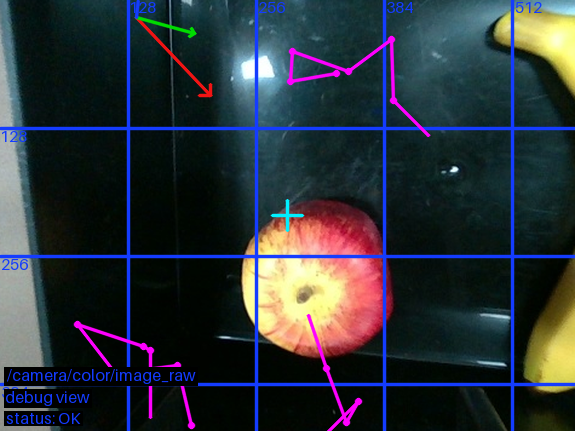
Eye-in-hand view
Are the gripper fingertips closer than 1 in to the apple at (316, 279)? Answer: No.
